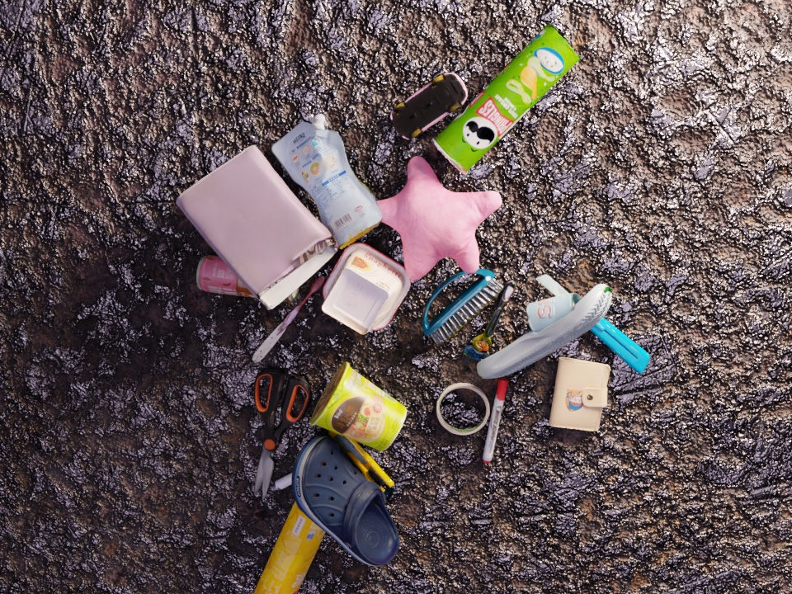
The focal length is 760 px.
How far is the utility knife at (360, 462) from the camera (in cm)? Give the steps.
Edges: (336, 434), (390, 495)
True span across the view ≈ 13.5 cm
Apparent span = √((390 − 336)² + (495 − 434)²) = 81 px
Distance = focal length × true span ÷ apparent span = 760 × 13.5 ÷ 81 = 126.7 cm
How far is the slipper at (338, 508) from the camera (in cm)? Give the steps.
Edges: (299, 453), (395, 555)
True span across the view ≈ 22.2 cm
Apparent span = √((395 − 299)² + (555 − 453)²) = 140 px
Distance = focal length × true span ÷ apparent span = 760 × 22.2 ÷ 140 = 120.5 cm
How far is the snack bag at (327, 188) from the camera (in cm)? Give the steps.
Edges: (294, 127), (368, 232)
True span across the view ≈ 19.1 cm
Apparent span = √((368 − 294)² + (232 − 127)²) = 128 px
Distance = focal length × true span ÷ apparent span = 760 × 19.1 ÷ 128 = 113.4 cm
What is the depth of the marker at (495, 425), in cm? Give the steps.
Edges: (503, 377), (486, 463)
True span across the view ≈ 14.2 cm
Apparent span = √((503 − 486)² + (463 − 377)²) = 88 px
Distance = focal length × true span ÷ apparent span = 760 × 14.2 ÷ 88 = 122.6 cm
